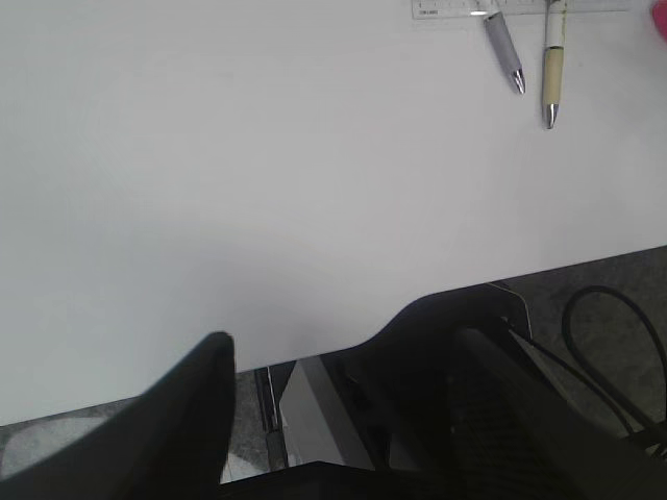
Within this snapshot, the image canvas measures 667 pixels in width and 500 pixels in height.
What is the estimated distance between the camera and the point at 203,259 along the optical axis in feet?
1.056

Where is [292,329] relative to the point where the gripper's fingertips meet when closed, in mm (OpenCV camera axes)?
(-29, 31, 214)

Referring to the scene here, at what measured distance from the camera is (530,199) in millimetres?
363

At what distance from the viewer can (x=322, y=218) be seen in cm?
33.5

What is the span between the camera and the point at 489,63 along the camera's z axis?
0.352m

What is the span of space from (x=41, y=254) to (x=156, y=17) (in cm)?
15.8

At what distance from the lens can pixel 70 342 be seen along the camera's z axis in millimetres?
309

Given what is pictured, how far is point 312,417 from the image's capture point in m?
0.830

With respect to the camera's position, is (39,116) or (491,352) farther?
(39,116)

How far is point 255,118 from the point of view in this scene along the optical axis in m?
0.324

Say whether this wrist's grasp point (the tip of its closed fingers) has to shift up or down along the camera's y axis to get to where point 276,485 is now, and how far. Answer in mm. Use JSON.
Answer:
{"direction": "down", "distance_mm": 165}

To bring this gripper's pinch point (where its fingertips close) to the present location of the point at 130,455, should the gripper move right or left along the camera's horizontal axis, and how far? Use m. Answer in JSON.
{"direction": "left", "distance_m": 0.030}

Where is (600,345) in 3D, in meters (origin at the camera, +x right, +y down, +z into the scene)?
(0.662, 0.279, 1.284)

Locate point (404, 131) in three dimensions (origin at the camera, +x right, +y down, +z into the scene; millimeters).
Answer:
(47, -68, 343)

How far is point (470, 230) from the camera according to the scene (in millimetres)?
355

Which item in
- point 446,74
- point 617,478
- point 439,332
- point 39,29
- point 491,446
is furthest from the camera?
point 439,332

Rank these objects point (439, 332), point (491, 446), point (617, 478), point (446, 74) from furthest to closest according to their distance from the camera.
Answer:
point (439, 332) → point (446, 74) → point (491, 446) → point (617, 478)

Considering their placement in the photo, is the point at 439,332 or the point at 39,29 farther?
the point at 439,332

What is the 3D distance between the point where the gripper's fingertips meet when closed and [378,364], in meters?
0.633

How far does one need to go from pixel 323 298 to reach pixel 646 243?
9.66 inches

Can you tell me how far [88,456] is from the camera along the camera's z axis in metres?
0.071

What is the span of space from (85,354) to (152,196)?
0.338 feet

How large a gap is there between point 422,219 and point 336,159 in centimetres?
7.2

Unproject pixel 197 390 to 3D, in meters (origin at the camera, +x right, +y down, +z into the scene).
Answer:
(-0.024, 0.028, 0.091)

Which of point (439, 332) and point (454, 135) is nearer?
point (454, 135)

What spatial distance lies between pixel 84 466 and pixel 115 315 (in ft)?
0.869

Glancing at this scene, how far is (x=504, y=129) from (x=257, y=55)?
174 millimetres
